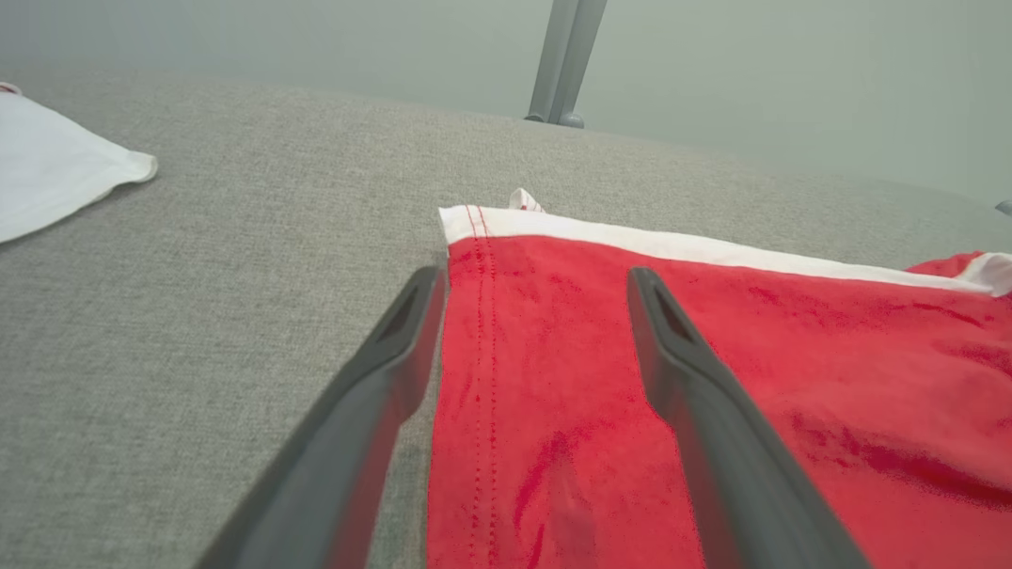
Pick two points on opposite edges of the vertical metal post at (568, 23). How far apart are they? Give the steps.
True span ≈ 6.7 cm
Opposite edges: (549, 19), (597, 30)
Apparent span = sqrt((597 - 549)^2 + (30 - 19)^2) = 49 px
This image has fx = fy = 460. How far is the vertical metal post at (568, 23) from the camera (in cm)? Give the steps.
Distance = focal length * true span / apparent span = 460 * 6.7 / 49 = 62.9 cm
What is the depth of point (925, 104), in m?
0.73
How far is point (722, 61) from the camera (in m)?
0.66
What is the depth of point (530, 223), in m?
0.20
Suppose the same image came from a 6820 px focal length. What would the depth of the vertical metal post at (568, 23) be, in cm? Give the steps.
Distance = focal length * true span / apparent span = 6820 * 6.7 / 49 = 932.5 cm
